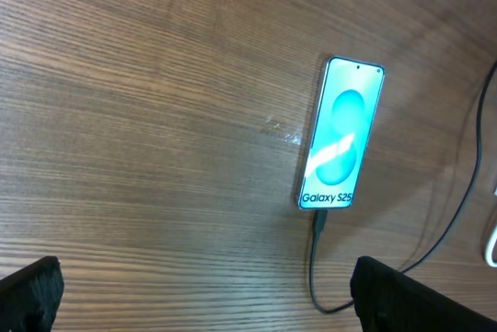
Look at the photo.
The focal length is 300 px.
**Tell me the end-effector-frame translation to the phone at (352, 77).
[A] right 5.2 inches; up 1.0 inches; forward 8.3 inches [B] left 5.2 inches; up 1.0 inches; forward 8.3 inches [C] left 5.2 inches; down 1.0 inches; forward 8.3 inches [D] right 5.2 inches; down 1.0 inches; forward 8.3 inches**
[A]

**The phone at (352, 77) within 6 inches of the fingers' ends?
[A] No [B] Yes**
[A]

